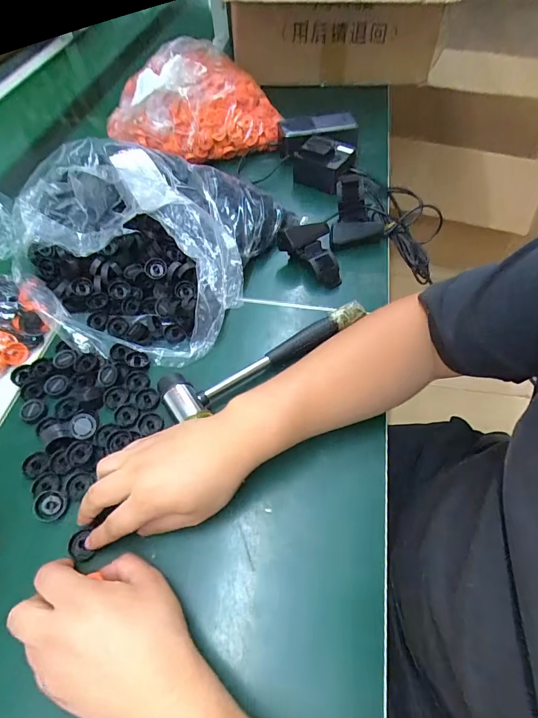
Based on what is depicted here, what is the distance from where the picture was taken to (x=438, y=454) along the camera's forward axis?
514mm

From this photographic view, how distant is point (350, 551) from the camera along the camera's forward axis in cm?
35.9

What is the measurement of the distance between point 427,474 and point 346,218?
35.1 centimetres

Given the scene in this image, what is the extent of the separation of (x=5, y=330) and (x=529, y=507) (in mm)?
528

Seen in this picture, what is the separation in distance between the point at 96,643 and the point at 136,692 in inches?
1.53

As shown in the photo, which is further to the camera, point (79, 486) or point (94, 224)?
point (94, 224)

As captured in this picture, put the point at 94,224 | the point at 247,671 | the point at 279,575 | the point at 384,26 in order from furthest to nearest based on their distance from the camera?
the point at 384,26
the point at 94,224
the point at 279,575
the point at 247,671

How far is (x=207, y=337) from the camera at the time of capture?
17.67 inches

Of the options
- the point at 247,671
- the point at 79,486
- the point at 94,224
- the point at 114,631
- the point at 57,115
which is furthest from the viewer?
the point at 57,115

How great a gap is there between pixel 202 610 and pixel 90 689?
0.295 feet

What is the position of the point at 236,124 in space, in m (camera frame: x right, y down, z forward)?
(-0.054, -0.384, 0.648)

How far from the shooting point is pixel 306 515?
0.365 meters

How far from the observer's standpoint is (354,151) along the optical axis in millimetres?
598

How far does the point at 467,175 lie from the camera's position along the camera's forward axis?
1.159 metres

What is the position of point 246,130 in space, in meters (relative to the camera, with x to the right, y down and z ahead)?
(-0.037, -0.381, 0.660)

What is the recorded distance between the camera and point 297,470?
374mm

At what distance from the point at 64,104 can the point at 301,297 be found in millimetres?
1284

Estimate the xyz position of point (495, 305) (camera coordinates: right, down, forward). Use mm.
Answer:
(179, -42, 312)

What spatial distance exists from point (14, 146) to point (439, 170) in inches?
55.12

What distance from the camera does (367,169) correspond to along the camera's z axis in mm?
607

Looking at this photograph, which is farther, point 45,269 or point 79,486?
point 45,269

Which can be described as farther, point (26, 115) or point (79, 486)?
point (26, 115)

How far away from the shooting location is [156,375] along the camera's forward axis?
1.437ft
